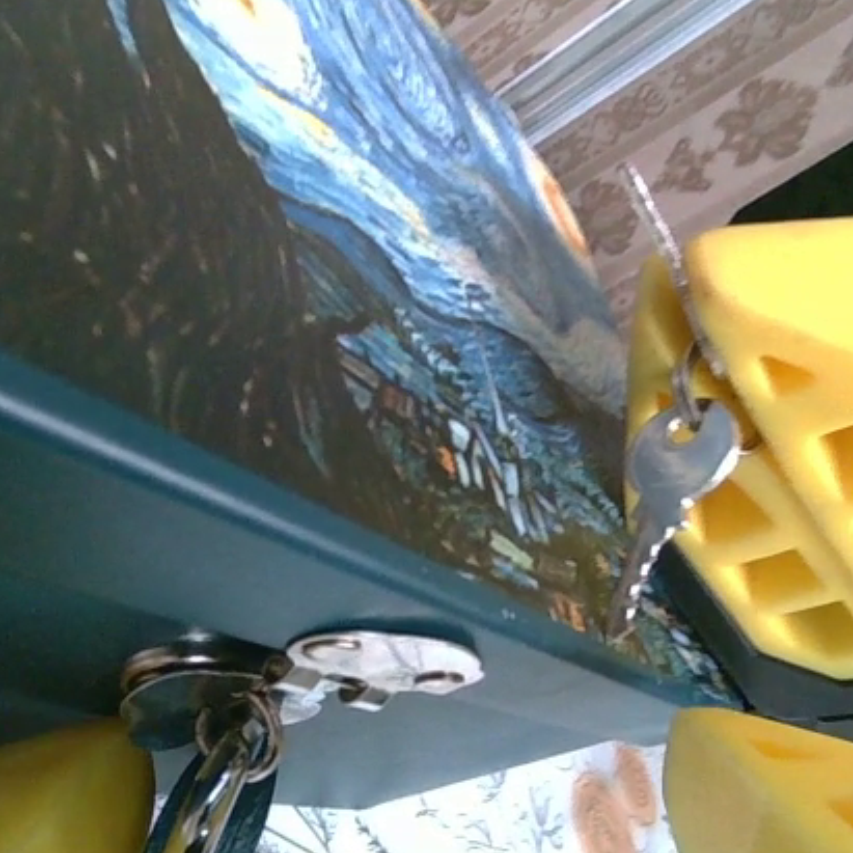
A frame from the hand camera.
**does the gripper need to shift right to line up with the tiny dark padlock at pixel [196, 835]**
nope

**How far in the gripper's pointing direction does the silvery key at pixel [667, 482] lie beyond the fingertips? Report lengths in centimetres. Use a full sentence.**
Counting only the direction the gripper points, the silvery key at pixel [667, 482] is ahead of the jaw tips by 1.8cm.

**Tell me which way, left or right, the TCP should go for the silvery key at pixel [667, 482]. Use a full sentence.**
To center on the silvery key at pixel [667, 482], the arm must translate right.

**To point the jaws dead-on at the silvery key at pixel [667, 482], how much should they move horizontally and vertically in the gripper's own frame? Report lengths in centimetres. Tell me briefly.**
The gripper should go 3.2cm to the right and 2.5cm up.

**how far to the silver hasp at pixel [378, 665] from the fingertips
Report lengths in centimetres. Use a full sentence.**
The Euclidean distance from the gripper fingertips to the silver hasp at pixel [378, 665] is 2.5cm.

